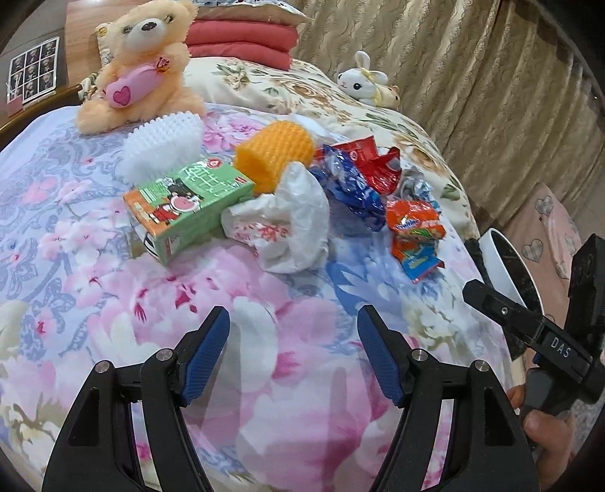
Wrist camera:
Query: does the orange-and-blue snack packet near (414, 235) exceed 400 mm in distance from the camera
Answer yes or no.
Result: No
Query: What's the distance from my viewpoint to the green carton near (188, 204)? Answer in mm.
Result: 134 mm
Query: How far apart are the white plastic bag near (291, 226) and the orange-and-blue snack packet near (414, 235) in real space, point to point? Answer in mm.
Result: 133 mm
